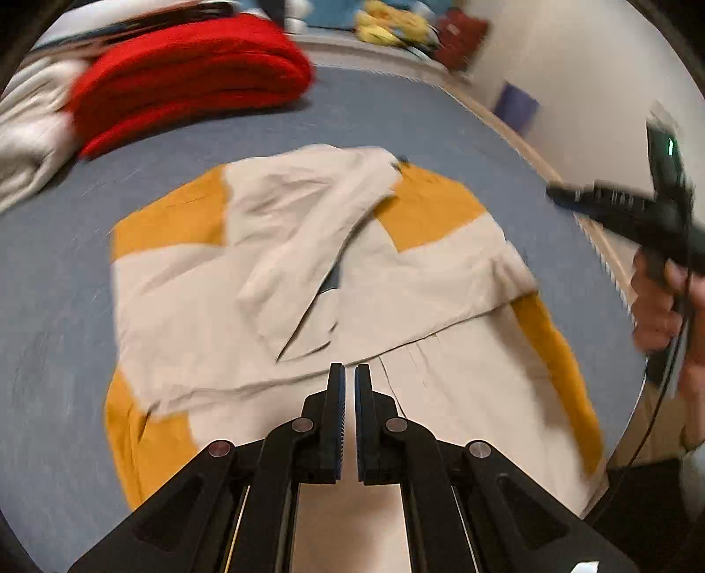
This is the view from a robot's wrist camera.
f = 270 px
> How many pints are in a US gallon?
Eight pints
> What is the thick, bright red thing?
It looks like a folded blanket or towel.
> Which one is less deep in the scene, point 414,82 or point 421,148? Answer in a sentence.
Point 421,148 is nearer the lens.
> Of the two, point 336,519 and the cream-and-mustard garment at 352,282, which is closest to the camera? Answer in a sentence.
Point 336,519 is nearer.
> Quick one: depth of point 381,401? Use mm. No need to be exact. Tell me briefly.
About 94mm from the camera.
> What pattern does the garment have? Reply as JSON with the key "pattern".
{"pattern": "color-blocked"}
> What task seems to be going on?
Folding a garment
